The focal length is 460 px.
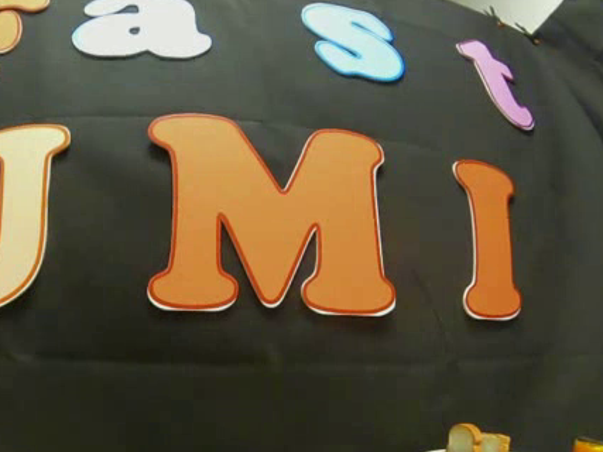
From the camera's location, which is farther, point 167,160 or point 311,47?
point 311,47

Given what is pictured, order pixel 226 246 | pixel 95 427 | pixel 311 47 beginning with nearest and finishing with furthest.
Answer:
1. pixel 95 427
2. pixel 226 246
3. pixel 311 47

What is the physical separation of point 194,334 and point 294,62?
566 millimetres

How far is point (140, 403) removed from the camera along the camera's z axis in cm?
46.1

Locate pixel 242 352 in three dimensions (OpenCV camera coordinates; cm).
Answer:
(-6.9, 17.5, 53.5)

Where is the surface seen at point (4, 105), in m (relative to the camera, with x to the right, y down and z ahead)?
(-0.405, -0.231, 0.552)

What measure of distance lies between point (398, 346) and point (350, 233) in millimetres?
192

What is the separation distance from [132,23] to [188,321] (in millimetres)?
594

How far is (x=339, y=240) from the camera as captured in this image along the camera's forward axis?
2.107 feet

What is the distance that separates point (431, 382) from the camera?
64.1cm

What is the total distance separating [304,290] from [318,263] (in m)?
0.05

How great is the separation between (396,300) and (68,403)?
18.90 inches

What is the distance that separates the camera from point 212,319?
0.54m

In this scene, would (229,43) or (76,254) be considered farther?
(229,43)

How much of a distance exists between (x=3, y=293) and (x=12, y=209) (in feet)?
0.42

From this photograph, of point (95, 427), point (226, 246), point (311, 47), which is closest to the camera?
point (95, 427)

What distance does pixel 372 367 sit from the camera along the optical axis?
610 millimetres

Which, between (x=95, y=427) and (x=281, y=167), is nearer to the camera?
(x=95, y=427)

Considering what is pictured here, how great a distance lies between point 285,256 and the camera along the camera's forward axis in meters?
0.60

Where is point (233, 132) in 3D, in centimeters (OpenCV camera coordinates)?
(-8.9, -15.6, 65.6)

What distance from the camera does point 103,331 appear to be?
1.560 feet

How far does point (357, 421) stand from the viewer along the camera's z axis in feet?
1.88

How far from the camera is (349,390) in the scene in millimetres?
583
